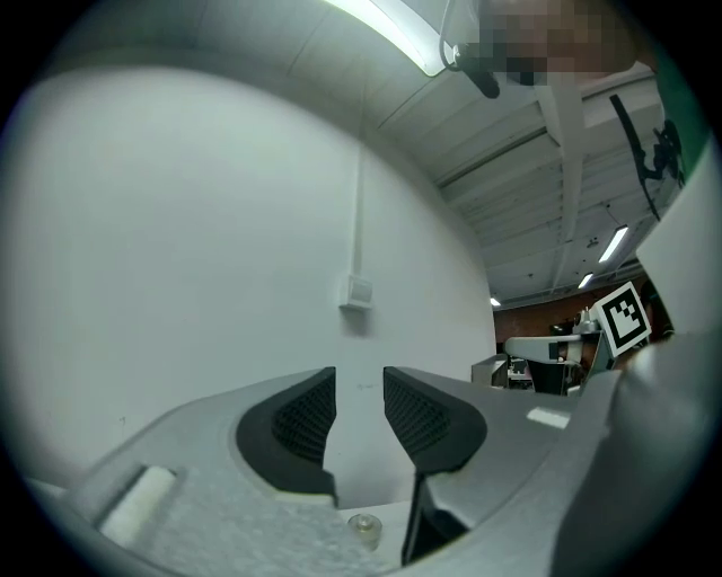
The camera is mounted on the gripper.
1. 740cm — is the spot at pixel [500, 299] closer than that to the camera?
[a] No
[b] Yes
b
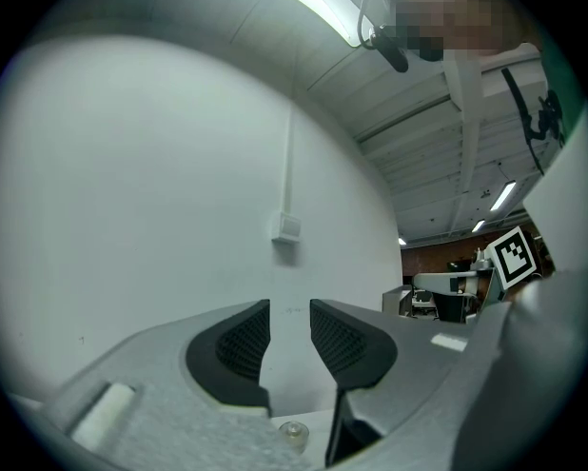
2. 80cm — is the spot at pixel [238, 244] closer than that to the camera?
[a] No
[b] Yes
b
